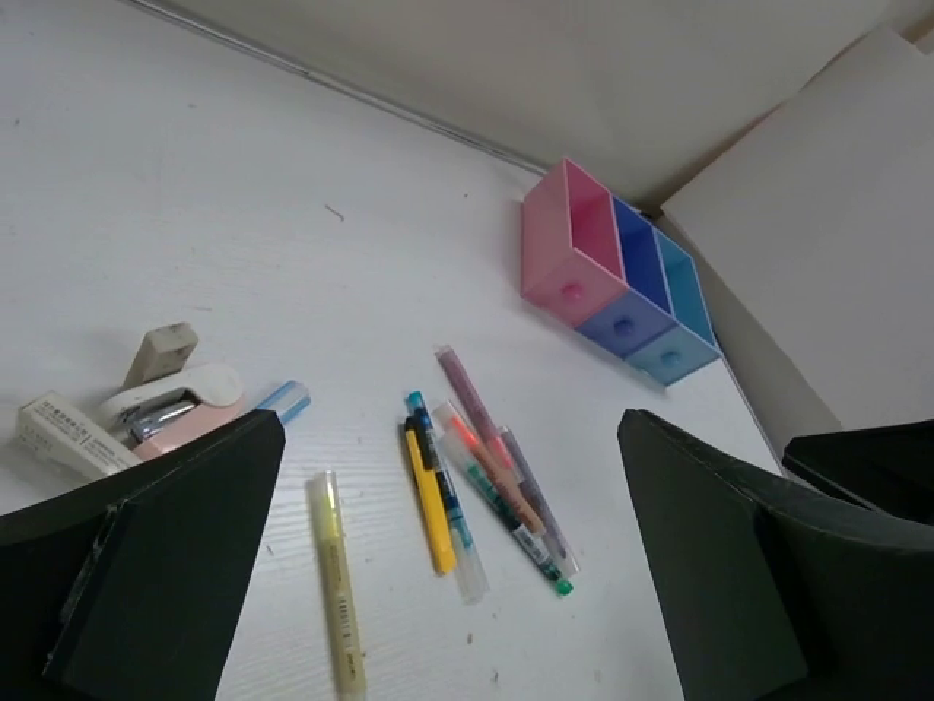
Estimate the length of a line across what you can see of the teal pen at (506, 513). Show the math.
Real size ≈ 13.9 cm
Edge pixels: (444, 435), (568, 592)
Apparent size = √((568 - 444)² + (592 - 435)²) = 200 px
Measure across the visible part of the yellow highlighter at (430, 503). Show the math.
Real size ≈ 10.3 cm
Edge pixels: (411, 416), (447, 573)
Apparent size = √((447 - 411)² + (573 - 416)²) = 161 px
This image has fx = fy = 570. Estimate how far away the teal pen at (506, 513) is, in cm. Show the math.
Depth = focal length × real size / apparent size = 570 × 13.9 / 200 = 39.6 cm
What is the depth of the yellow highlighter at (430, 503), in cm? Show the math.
Depth = focal length × real size / apparent size = 570 × 10.3 / 161 = 36.5 cm
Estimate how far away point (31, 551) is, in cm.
6.6
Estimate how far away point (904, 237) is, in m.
0.715
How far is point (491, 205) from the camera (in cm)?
62.0
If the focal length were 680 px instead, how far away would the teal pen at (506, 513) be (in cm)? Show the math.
Depth = focal length × real size / apparent size = 680 × 13.9 / 200 = 47.3 cm
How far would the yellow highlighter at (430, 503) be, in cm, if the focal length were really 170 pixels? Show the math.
Depth = focal length × real size / apparent size = 170 × 10.3 / 161 = 10.9 cm
